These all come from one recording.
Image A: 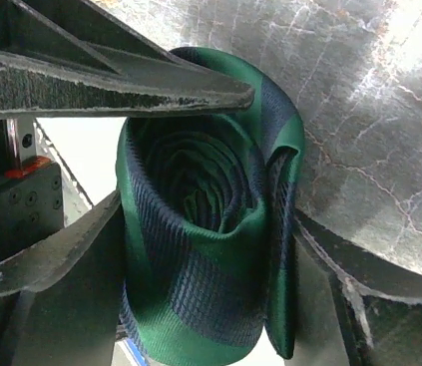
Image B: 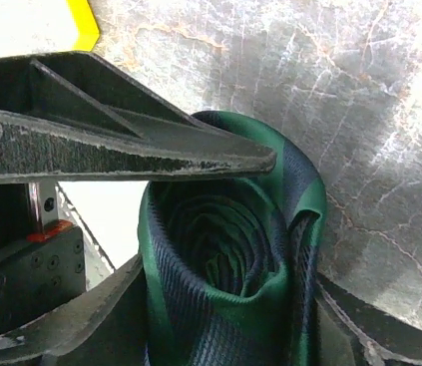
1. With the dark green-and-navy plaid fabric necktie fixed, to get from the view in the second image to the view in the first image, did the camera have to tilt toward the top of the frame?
no
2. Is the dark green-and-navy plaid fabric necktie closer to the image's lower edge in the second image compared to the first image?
yes
